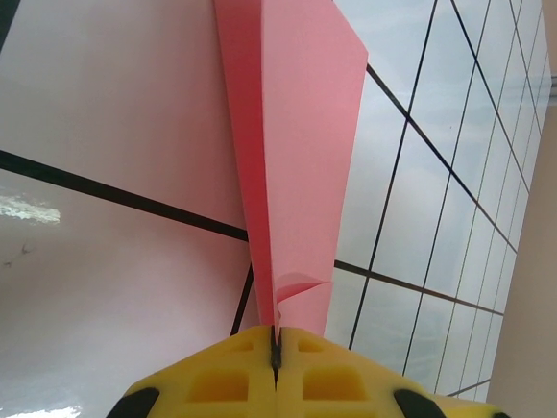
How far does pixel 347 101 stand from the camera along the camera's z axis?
178mm

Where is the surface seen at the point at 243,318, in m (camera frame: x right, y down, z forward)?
(-0.014, 0.043, 0.150)

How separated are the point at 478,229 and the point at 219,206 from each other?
1.185 feet

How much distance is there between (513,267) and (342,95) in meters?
0.57

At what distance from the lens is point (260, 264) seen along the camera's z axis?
0.468ft

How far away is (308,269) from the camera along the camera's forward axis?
163mm

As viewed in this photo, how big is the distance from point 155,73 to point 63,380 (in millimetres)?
88

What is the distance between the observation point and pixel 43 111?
0.09m

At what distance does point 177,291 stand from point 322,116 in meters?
0.09

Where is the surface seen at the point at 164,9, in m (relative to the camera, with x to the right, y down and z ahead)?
(-0.033, -0.057, 0.107)

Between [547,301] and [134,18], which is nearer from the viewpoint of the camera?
[134,18]

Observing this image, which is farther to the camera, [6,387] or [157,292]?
[157,292]

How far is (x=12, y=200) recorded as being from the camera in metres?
0.09

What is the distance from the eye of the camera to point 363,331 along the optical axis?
0.23m

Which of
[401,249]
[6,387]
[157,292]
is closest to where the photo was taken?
[6,387]

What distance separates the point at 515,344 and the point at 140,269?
0.71m

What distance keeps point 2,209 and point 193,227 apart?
0.178 ft

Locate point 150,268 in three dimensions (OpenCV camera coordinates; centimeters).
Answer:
(-3.9, 1.8, 11.6)

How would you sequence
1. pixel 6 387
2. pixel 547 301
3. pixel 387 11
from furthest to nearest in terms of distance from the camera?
pixel 547 301 > pixel 387 11 > pixel 6 387

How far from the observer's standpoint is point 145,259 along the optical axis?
11.4cm

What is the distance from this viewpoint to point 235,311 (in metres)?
0.15

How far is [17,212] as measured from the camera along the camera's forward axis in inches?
3.42

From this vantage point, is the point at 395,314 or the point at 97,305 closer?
the point at 97,305
